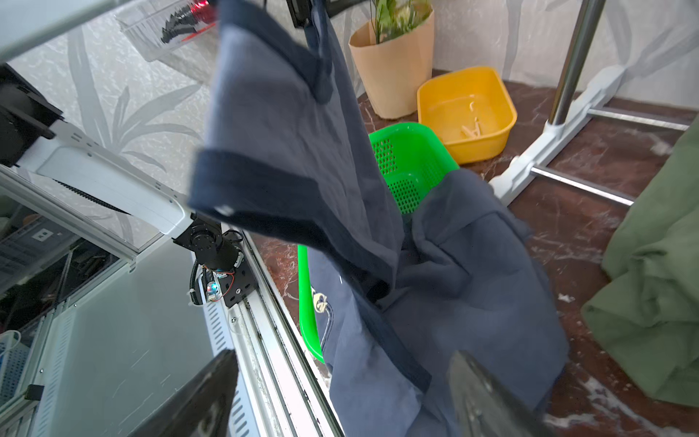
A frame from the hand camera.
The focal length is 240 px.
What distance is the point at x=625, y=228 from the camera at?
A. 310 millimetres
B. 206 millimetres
A
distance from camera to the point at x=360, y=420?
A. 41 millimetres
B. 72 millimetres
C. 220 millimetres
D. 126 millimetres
C
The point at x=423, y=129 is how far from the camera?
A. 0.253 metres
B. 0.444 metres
B
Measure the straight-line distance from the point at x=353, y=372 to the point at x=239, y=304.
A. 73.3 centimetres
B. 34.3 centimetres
B
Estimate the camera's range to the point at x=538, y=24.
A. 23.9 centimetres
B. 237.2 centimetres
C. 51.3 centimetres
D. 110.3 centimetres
C
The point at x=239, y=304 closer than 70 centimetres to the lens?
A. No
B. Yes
B
